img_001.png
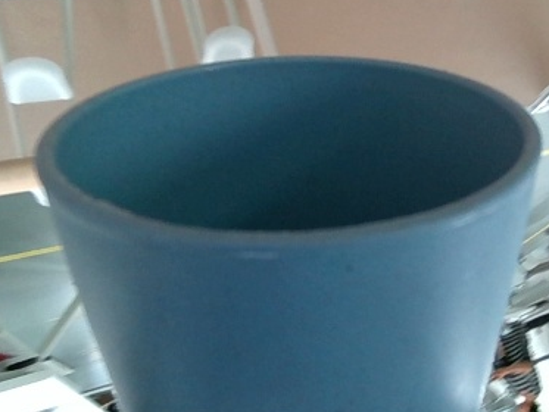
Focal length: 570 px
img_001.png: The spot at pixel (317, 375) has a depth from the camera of 76 millimeters.
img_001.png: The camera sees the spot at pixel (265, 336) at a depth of 72 millimeters.
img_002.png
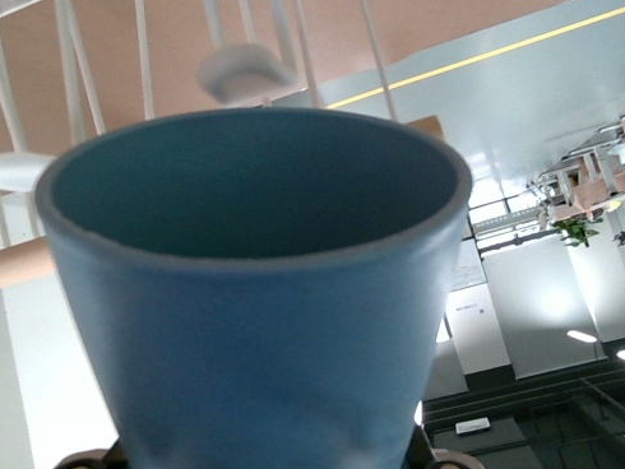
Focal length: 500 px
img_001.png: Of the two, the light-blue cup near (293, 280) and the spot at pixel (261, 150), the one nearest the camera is the light-blue cup near (293, 280).
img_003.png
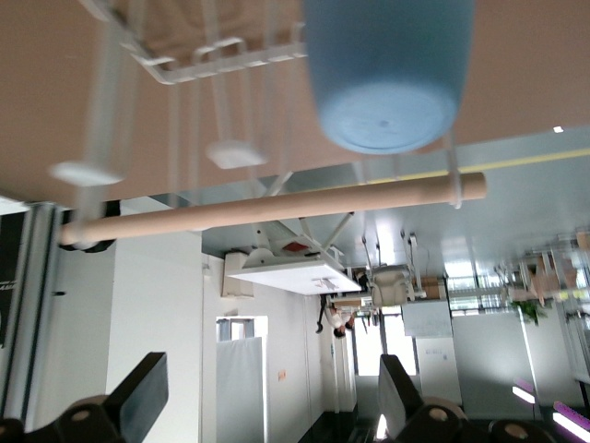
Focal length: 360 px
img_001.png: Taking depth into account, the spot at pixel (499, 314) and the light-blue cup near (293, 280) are 39 millimeters apart.
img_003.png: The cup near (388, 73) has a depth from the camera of 142 millimeters.
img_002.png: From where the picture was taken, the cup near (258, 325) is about 68 millimeters away.
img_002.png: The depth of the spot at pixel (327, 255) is 66 millimeters.
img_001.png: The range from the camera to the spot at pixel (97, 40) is 435 millimeters.
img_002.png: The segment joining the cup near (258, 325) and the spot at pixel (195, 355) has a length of 11 millimeters.
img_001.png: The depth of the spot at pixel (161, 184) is 120 millimeters.
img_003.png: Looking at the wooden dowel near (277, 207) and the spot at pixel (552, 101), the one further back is the spot at pixel (552, 101).
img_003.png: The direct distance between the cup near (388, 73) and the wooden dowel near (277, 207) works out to 89 millimeters.
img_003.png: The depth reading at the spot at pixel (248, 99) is 384 millimeters.
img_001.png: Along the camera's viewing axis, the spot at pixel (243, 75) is 119 millimeters out.
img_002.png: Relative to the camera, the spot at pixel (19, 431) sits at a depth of 1762 millimeters.
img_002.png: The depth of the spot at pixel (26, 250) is 180 millimeters.
